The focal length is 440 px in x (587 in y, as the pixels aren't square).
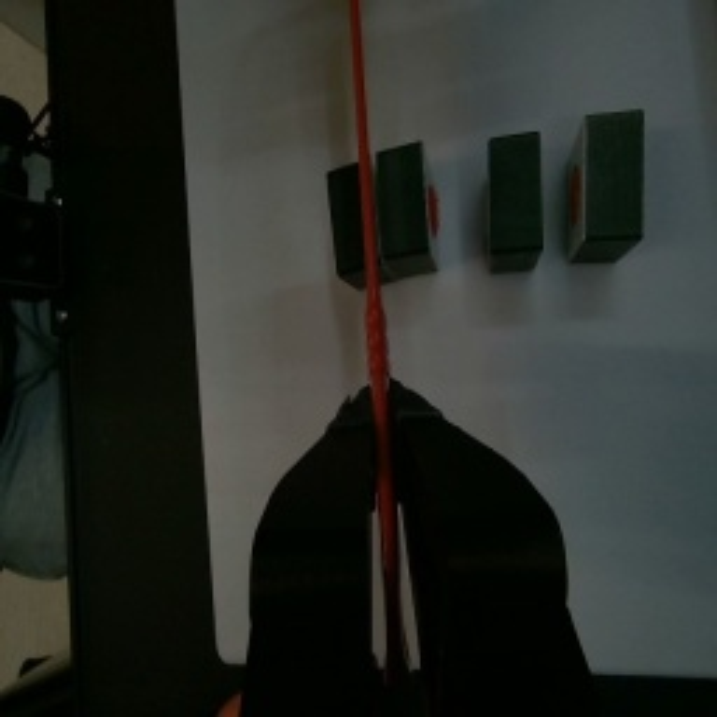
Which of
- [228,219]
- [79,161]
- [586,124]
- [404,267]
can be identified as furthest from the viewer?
[79,161]

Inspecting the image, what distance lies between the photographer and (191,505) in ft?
0.78

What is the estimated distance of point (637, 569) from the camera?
17.8 cm

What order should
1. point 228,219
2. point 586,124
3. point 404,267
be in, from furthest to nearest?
point 228,219 → point 404,267 → point 586,124

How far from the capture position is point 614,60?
7.26 inches

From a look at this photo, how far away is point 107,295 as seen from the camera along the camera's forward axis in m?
0.26

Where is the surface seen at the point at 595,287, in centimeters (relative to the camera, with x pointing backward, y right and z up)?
(-18.4, 9.9, 2.3)

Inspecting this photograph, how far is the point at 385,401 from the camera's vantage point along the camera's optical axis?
12.1 centimetres

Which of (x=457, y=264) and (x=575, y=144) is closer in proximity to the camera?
(x=575, y=144)

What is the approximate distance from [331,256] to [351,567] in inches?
6.32

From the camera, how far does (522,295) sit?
0.19 metres

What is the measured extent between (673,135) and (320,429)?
0.18m

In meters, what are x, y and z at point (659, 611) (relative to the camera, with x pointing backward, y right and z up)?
(-0.175, 0.121, -0.077)

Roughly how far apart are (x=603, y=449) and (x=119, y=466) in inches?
9.93

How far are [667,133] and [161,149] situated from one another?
0.25 m

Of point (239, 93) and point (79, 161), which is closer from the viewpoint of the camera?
point (239, 93)

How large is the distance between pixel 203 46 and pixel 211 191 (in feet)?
0.21

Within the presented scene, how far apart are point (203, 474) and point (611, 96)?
0.24 meters

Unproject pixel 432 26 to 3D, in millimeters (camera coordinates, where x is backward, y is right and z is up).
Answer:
(-206, 34, 118)

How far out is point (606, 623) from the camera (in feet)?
0.59

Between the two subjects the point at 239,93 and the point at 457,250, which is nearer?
the point at 457,250

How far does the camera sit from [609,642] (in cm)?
18.0

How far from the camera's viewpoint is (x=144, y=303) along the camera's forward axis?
0.25m
